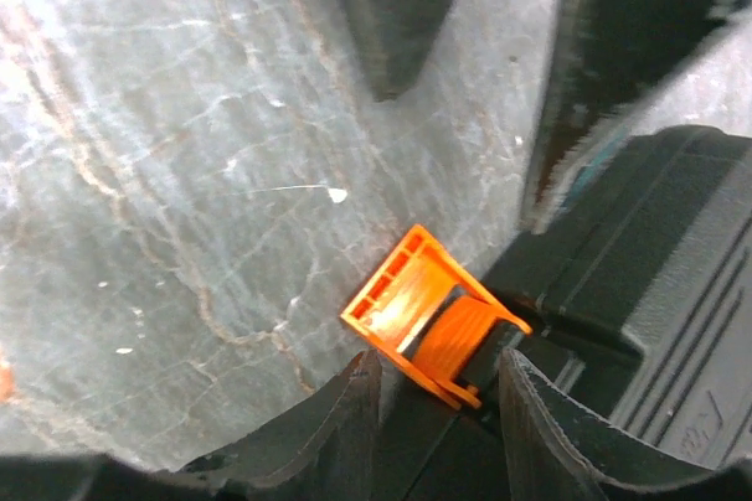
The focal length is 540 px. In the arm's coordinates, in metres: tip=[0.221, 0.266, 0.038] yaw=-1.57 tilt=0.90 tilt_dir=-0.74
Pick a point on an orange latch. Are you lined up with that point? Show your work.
Orange latch: pixel (418, 275)
Going straight down, the gripper lands at: (396, 341)
Gap right in the image ≈ 0.010 m
Gap up in the image ≈ 0.019 m
Image right, in the arm's axes = (cos(yaw), sin(yaw)) = (cos(-1.57), sin(-1.57)) = (0.001, -1.000)
Image up, in the arm's axes = (-sin(yaw), cos(yaw)) = (1.000, 0.001)
Move = gap right × image right + gap up × image up = 0.010 × (0.001, -1.000) + 0.019 × (1.000, 0.001) = (0.019, -0.010) m
Target = tip + move = (0.221, 0.266) + (0.019, -0.010) = (0.240, 0.256) m
Length of the move = √(0.019² + (-0.010)²) = 0.021 m
Lined up (within 0.02 m)? 0.021 ≥ 0.02, so no
